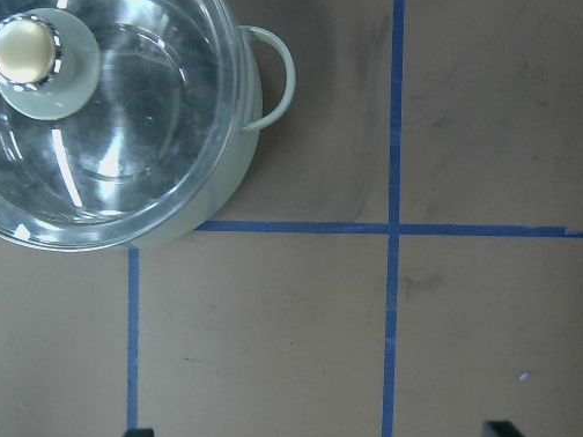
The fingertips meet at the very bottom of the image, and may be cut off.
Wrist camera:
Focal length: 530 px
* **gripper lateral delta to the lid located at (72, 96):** left by 13.9cm
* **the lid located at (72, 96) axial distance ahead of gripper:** 18.8cm
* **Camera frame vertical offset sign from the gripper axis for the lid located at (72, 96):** up
